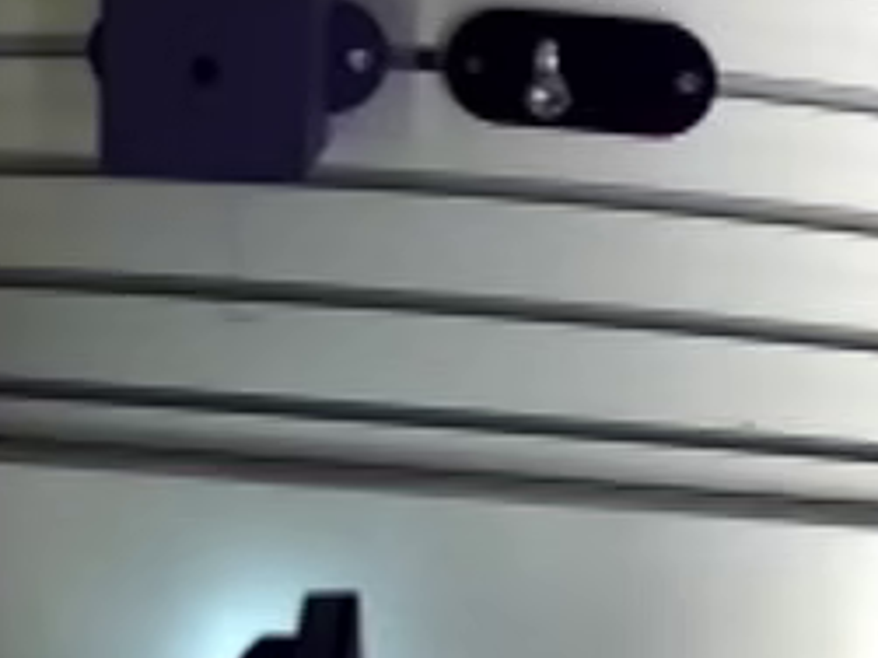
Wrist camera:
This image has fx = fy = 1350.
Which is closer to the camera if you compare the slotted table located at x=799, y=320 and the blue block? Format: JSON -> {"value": "blue block"}
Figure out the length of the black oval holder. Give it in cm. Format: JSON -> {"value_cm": 11}
